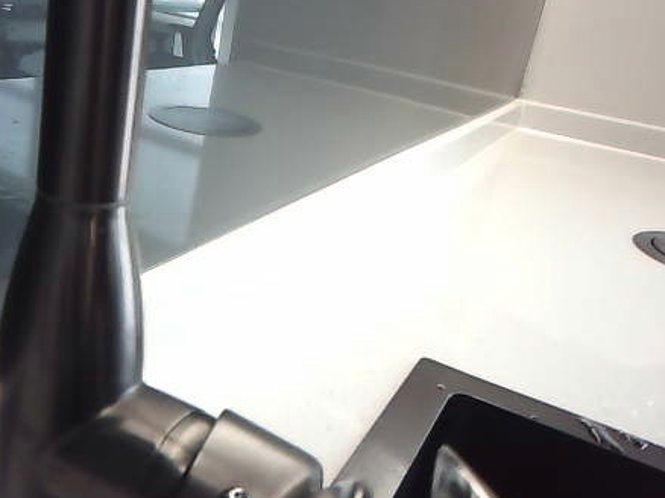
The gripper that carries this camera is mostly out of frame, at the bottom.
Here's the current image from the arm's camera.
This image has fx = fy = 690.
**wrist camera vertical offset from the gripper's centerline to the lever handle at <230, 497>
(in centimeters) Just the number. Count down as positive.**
6

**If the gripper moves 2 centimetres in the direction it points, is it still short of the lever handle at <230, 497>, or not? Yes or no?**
yes

